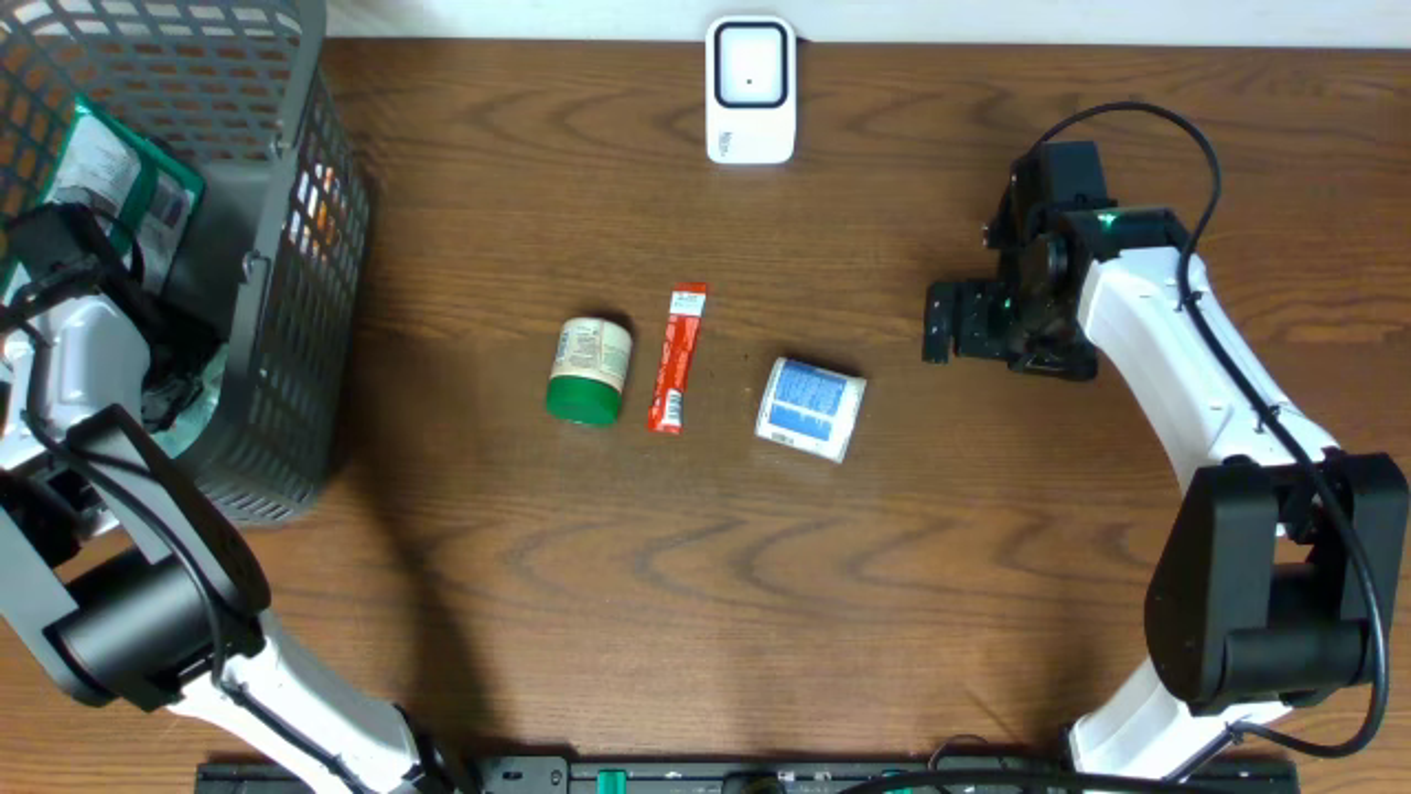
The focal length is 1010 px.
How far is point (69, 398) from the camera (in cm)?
52.6
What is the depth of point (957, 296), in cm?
81.9
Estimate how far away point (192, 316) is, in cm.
82.5
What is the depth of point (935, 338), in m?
0.817
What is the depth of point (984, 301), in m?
0.799
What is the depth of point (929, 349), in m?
0.814
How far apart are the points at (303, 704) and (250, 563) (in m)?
0.097
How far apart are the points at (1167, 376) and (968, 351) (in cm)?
25.6
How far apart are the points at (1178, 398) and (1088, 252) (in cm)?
11.6
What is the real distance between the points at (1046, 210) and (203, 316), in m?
0.663
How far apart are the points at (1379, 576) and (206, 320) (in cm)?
82.1
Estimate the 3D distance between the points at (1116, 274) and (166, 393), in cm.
71.5
